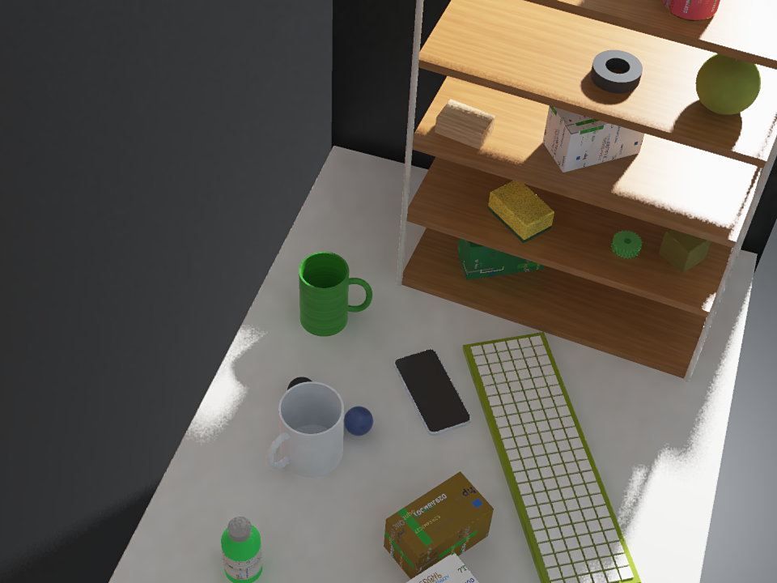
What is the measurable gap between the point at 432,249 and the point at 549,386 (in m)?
0.32

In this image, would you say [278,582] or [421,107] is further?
[421,107]

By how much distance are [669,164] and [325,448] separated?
622 millimetres

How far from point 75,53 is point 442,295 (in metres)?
1.95

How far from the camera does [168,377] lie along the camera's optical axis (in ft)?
9.23

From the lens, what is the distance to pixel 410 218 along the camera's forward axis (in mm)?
1869

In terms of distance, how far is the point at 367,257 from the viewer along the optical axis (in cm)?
202.7

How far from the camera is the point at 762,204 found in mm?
2009

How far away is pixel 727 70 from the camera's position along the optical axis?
154.1 centimetres

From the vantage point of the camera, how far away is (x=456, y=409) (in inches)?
72.10

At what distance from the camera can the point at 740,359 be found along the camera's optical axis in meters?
2.91

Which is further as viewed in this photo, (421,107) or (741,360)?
(741,360)

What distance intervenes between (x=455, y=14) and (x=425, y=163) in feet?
1.64

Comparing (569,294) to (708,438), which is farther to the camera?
(569,294)

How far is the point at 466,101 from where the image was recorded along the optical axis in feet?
5.95

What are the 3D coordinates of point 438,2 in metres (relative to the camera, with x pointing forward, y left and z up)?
(1.917, -0.077, 0.445)

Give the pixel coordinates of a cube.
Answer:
(683,249)

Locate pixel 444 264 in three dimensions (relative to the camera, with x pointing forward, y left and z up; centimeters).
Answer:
(200.6, -9.1, 4.4)
